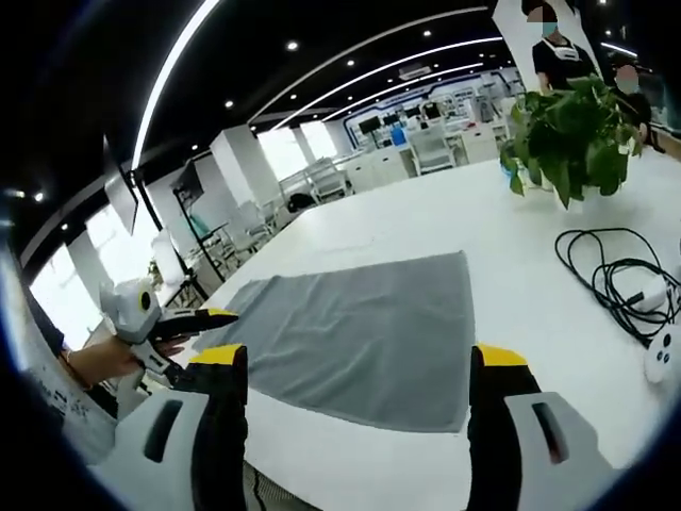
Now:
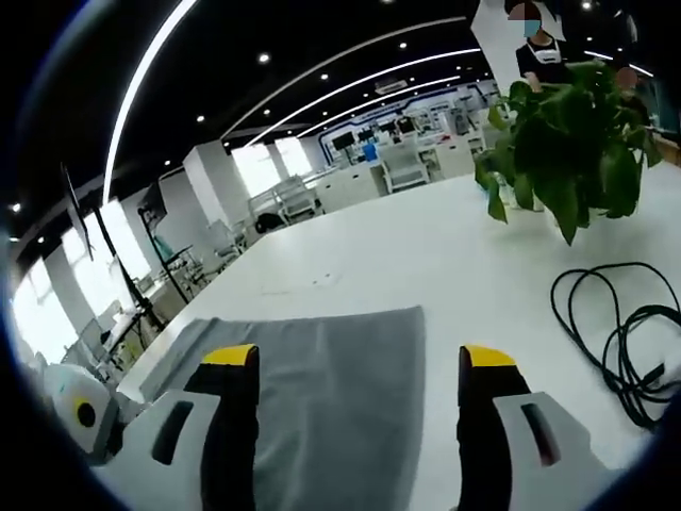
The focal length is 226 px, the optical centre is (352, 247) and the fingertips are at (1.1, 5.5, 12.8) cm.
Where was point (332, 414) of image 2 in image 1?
[395, 338]
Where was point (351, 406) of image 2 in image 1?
[412, 330]
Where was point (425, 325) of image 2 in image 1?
[468, 265]
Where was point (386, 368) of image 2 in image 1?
[440, 298]
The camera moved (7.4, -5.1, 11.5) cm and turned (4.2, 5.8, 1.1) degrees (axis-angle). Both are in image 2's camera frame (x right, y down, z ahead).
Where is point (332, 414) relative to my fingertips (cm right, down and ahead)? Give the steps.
In image 1: (395, 338)
Lens distortion: too large to triangulate
Estimated depth ≈ 20.9 cm
Right of the camera ≈ -2.3 cm
Down from the camera ≈ 19.4 cm
Offset = (right, down, depth) − fingertips = (-2.3, 19.4, 20.9) − (1.1, 5.5, 12.8) = (-3.4, 13.9, 8.1) cm
Between the fingers? no
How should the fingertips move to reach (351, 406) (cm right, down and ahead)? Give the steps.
In image 1: (412, 330)
Lens distortion: too large to triangulate
Estimated depth ≈ 21.4 cm
Right of the camera ≈ -0.1 cm
Down from the camera ≈ 18.3 cm
Offset = (right, down, depth) − fingertips = (-0.1, 18.3, 21.4) − (1.1, 5.5, 12.8) = (-1.2, 12.8, 8.6) cm
Between the fingers? no
